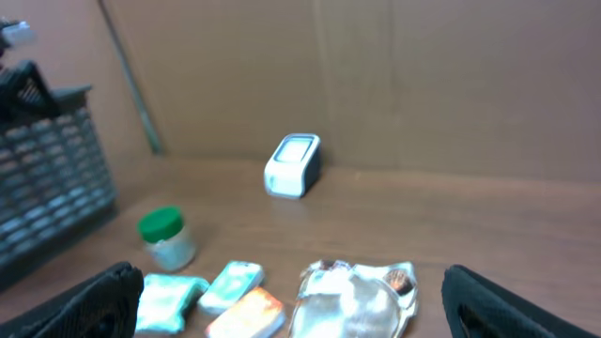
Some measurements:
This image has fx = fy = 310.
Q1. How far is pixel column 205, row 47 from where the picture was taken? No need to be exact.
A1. approximately 76 centimeters

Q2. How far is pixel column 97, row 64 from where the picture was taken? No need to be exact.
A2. approximately 89 centimeters

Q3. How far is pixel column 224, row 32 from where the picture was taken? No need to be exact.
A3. approximately 71 centimeters

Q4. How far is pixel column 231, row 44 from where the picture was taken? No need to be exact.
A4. approximately 71 centimeters

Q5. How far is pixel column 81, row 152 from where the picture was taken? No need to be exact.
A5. approximately 59 centimeters

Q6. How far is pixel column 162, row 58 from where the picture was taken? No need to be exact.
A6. approximately 85 centimeters

